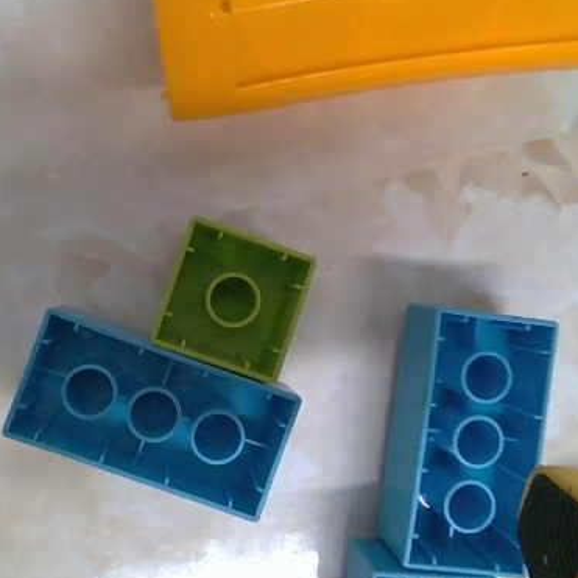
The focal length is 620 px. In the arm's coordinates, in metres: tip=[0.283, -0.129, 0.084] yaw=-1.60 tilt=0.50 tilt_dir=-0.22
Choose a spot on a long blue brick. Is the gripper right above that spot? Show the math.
Long blue brick: pixel (153, 413)
Where the gripper would land: (194, 419)
Offset right in the image ≈ -0.009 m
Offset up in the image ≈ 0.002 m
Image right, in the arm's axes = (cos(yaw), sin(yaw)) = (cos(-1.60), sin(-1.60)) = (-0.029, -1.000)
Image up, in the arm's axes = (-sin(yaw), cos(yaw)) = (1.000, -0.029)
Move = offset right × image right + offset up × image up = -0.009 × (-0.029, -1.000) + 0.002 × (1.000, -0.029) = (0.002, 0.009) m
Goal = tip + move = (0.283, -0.129) + (0.002, 0.009) = (0.285, -0.120) m
Distance to move = √(0.002² + 0.009²) = 0.009 m
Lined up (within 0.02 m)? 0.009 < 0.02, so yes
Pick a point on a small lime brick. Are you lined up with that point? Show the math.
Small lime brick: pixel (234, 299)
Where the gripper would land: (194, 419)
Offset right in the image ≈ 0.010 m
Offset up in the image ≈ 0.029 m
Image right, in the arm's axes = (cos(yaw), sin(yaw)) = (cos(-1.60), sin(-1.60)) = (-0.029, -1.000)
Image up, in the arm's axes = (-sin(yaw), cos(yaw)) = (1.000, -0.029)
Move = offset right × image right + offset up × image up = 0.010 × (-0.029, -1.000) + 0.029 × (1.000, -0.029) = (0.029, -0.011) m
Goal = tip + move = (0.283, -0.129) + (0.029, -0.011) = (0.312, -0.140) m
Distance to move = √(0.029² + (-0.011)²) = 0.031 m
Lined up (within 0.02 m)? 0.031 ≥ 0.02, so no
